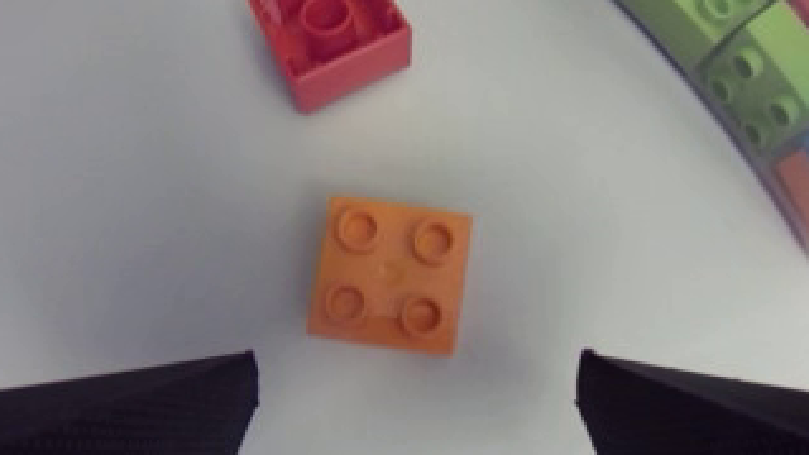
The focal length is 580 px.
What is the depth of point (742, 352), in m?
0.14
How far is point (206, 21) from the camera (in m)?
0.16
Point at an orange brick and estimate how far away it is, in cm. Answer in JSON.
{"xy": [390, 269], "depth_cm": 12.1}
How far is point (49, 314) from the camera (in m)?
0.13
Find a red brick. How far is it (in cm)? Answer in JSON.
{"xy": [327, 26], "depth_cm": 14.4}
